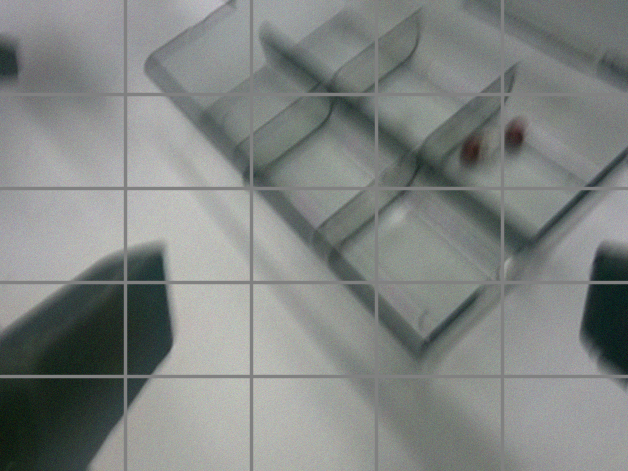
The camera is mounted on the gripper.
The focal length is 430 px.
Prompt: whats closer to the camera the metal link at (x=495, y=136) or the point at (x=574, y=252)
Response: the point at (x=574, y=252)

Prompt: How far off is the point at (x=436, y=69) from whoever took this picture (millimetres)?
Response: 222 mm

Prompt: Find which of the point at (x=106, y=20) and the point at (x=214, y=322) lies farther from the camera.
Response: the point at (x=106, y=20)

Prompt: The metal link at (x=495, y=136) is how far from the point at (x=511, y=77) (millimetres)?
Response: 27 mm

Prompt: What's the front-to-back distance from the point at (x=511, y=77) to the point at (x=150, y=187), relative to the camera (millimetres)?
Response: 47 mm

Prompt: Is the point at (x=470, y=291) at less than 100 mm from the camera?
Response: no

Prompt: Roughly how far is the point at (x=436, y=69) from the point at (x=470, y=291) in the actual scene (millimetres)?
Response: 123 mm

